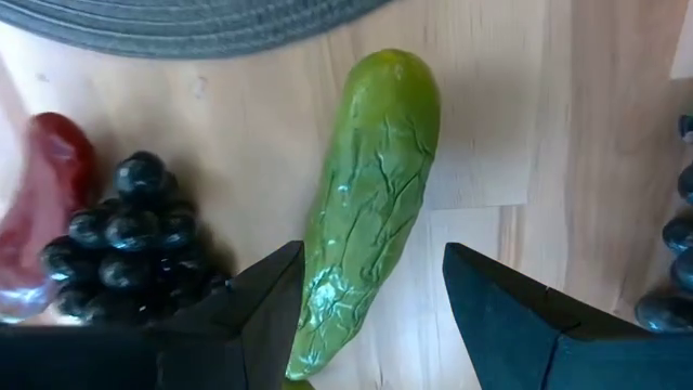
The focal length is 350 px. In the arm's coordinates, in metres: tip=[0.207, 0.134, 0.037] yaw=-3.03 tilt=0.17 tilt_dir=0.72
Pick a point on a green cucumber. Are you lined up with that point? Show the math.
Green cucumber: pixel (368, 218)
Spot straight below the gripper: (383, 238)
Gap right in the picture: about -0.005 m
Gap up in the picture: about 0.008 m
Picture right, in the arm's axes = (cos(yaw), sin(yaw)) = (cos(-3.03), sin(-3.03)) = (-0.994, -0.111)
Picture up, in the arm's axes = (-sin(yaw), cos(yaw)) = (0.111, -0.994)
Move = gap right * picture right + gap up * picture up = -0.005 * (-0.994, -0.111) + 0.008 * (0.111, -0.994) = (0.006, -0.007) m
New position = tip + move = (0.207, 0.134) + (0.006, -0.007) = (0.213, 0.127) m
Distance to move = sqrt(0.006^2 + (-0.007)^2) = 0.009 m
Lined up (within 0.02 m)? 0.009 < 0.02, so yes
